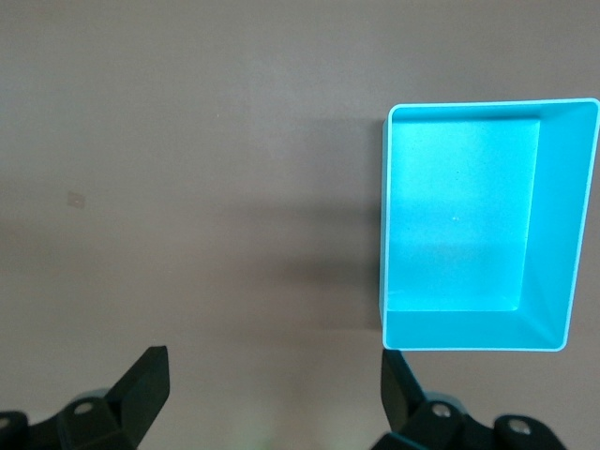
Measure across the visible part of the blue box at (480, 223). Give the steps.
True size ~ 24.7 cm
Edges: (381, 221), (583, 226)
Size in pixels = sqrt((583 - 381)**2 + (226 - 221)**2) = 202 px
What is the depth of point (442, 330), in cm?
53.3
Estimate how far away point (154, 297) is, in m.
0.607
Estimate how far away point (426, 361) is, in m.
0.604
